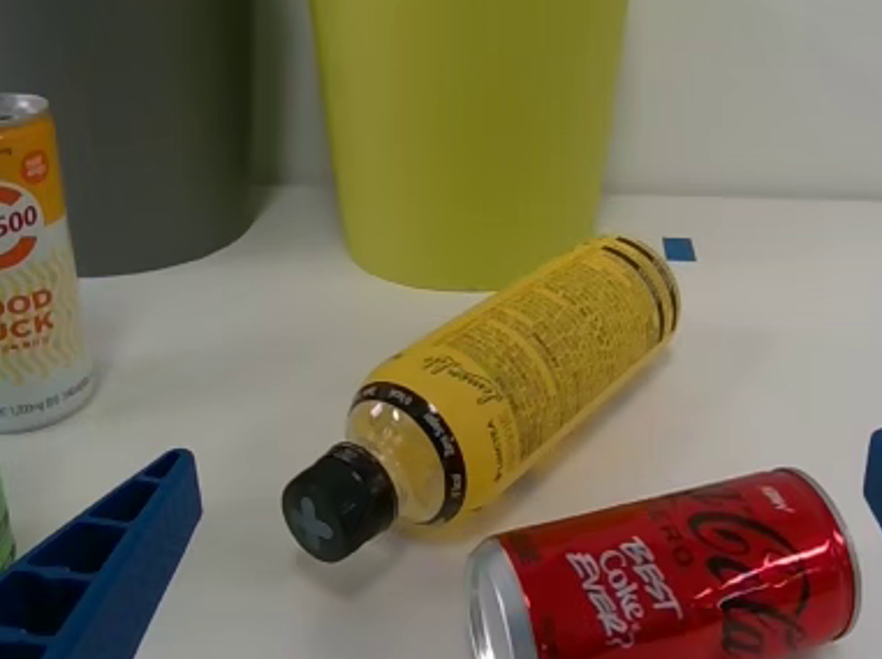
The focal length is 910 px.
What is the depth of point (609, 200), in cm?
66.5
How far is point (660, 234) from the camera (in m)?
0.604
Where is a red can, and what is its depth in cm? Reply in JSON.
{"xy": [663, 600], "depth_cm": 24.0}
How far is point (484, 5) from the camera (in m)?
0.448
